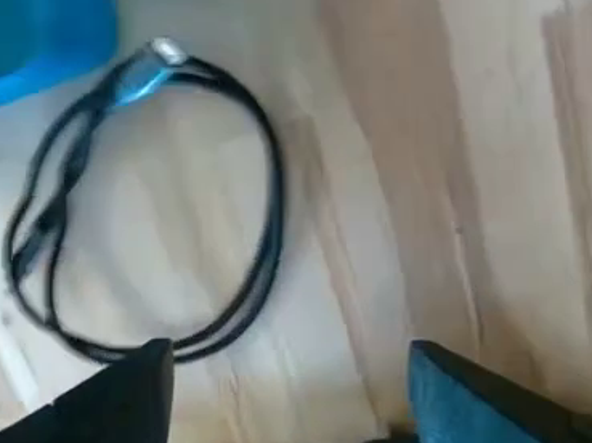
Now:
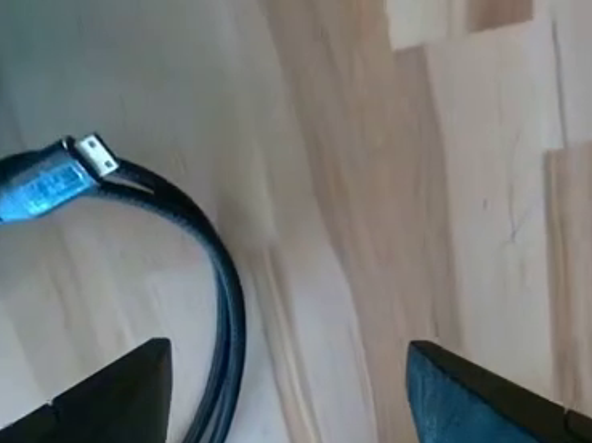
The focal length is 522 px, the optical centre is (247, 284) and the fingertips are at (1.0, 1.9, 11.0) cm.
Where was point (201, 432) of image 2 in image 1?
[249, 289]
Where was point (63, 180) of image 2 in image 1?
[152, 73]
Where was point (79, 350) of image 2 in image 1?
[181, 197]
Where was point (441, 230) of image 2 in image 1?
[450, 103]
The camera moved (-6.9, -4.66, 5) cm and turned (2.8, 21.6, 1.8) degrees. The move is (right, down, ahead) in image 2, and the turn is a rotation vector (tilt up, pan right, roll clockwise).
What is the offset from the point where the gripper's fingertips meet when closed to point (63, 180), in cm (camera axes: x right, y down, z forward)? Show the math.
Same point in image 1: (152, 73)
Lens distortion: small
Corrected for the turn = (152, 73) rotated by (-2.8, -21.6, -1.8) degrees = (-81, 78)
Disparity in x = -81 − 63 = -144 px
Pixels from centre = -81 − 247 = -328 px
Depth = (focal length × move right − pixels from centre × move ahead) / disparity = (522 × (-6.9) − (-328) × 5) / (-144) = (-3601.8 − (-1640)) / (-144) = -1961.8 / (-144) = 13.6 cm
Right of the camera = (x − centre x) × depth / focal length = (63 − 247) × 13.6 / 522 = -4.8 cm
Down from the camera = (y − centre y) × depth / focal length = (180 − 284) × 13.6 / 522 = -2.7 cm
Offset = (right, down, depth) − fingertips = (-4.8, -2.7, 13.6) − (1.0, 1.9, 11.0) = (-5.8, -4.6, 2.6) cm
If I closed now, would that point be between the fingertips? no
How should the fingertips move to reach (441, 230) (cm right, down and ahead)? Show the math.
Same point in image 1: (450, 103)
Lens distortion: small
Corrected for the turn = (450, 103) rotated by (-2.8, -21.6, -1.8) degrees = (238, 139)
Disparity in x = 238 − 441 = -203 px
Pixels from centre = 238 − 247 = -9 px
Depth = (focal length × move right − pixels from centre × move ahead) / disparity = (522 × (-6.9) − (-9) × 5) / (-203) = (-3601.8 − (-45)) / (-203) = -3556.8 / (-203) = 17.5 cm
Right of the camera = (x − centre x) × depth / focal length = (441 − 247) × 17.5 / 522 = 6.5 cm
Down from the camera = (y − centre y) × depth / focal length = (230 − 284) × 17.5 / 522 = -1.8 cm
Offset = (right, down, depth) − fingertips = (6.5, -1.8, 17.5) − (1.0, 1.9, 11.0) = (5.5, -3.7, 6.5) cm
If I closed now, would that point be between the fingertips? no
